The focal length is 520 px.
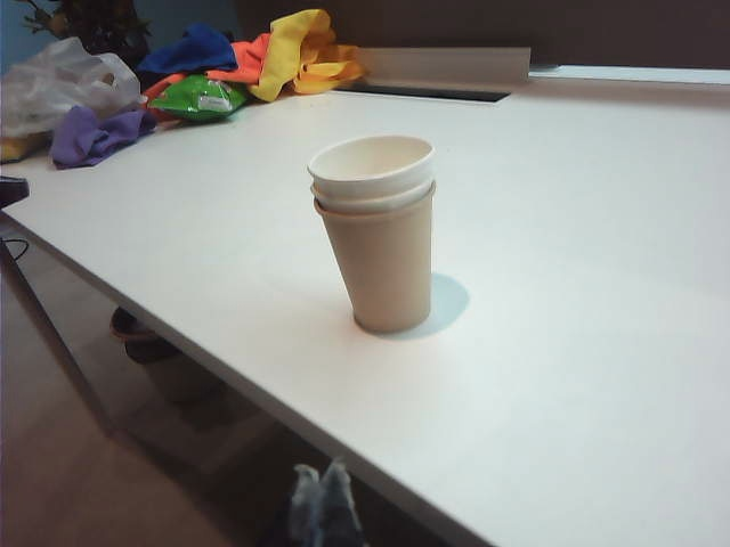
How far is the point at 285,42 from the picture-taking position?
3.134ft

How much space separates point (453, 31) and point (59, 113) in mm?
649

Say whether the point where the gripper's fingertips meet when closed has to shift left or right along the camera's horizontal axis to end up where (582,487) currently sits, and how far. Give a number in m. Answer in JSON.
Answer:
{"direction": "right", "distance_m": 0.103}

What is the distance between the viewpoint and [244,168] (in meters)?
0.675

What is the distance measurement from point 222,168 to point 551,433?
0.559 metres

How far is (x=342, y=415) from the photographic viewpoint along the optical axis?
291mm

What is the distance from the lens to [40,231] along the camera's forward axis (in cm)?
59.1

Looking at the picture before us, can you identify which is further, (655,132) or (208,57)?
(208,57)

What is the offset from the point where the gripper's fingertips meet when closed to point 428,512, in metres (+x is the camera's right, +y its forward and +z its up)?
(0.035, 0.144, -0.074)

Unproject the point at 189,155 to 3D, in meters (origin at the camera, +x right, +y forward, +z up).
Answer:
(-0.263, 0.755, 0.169)

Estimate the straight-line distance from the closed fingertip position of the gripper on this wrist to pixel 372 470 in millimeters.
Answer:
178

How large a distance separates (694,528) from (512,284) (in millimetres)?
190

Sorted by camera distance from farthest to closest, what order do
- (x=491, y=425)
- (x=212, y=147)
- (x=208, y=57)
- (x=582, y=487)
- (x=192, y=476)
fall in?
(x=192, y=476) → (x=208, y=57) → (x=212, y=147) → (x=491, y=425) → (x=582, y=487)

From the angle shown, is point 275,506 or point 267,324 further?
point 275,506

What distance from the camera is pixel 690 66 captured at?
0.681 meters

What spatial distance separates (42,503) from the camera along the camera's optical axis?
1.206 metres

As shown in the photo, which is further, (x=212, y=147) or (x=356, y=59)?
(x=356, y=59)

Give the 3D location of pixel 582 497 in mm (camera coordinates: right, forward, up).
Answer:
(93, 230, -100)

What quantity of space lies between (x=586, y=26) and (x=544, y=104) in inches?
5.42

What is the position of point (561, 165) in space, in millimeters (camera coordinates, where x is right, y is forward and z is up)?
(195, 534, 109)

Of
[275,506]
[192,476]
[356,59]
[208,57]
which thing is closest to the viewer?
[208,57]

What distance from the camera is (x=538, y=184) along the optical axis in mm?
506

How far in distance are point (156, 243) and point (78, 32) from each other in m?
0.630

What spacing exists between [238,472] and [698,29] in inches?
46.61

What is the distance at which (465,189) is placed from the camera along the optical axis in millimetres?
520

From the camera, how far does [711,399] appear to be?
0.263 metres

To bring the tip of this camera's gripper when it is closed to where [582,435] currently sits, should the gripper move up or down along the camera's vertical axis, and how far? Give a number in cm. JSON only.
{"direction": "down", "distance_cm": 4.4}
